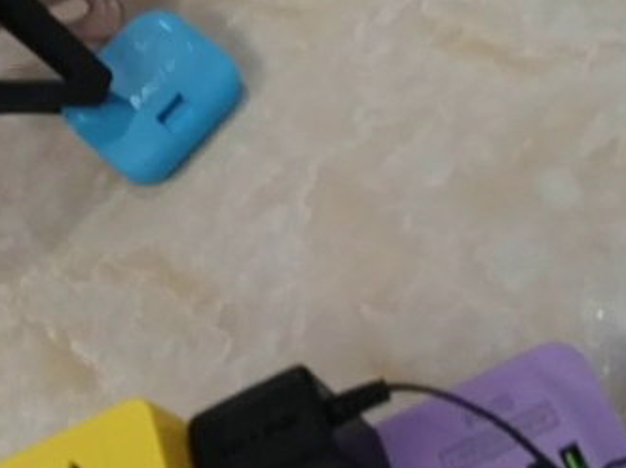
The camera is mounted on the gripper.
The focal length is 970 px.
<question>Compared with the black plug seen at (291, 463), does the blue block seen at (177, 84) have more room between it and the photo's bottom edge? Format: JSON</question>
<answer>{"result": "yes"}</answer>
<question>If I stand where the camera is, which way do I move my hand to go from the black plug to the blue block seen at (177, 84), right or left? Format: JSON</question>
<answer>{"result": "left"}</answer>
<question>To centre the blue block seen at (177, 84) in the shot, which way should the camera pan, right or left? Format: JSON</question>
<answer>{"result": "left"}</answer>
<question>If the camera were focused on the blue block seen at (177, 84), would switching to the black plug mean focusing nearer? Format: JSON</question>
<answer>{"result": "yes"}</answer>
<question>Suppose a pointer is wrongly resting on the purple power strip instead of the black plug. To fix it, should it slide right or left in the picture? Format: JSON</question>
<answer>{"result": "left"}</answer>
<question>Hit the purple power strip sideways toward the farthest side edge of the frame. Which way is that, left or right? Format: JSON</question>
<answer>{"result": "left"}</answer>
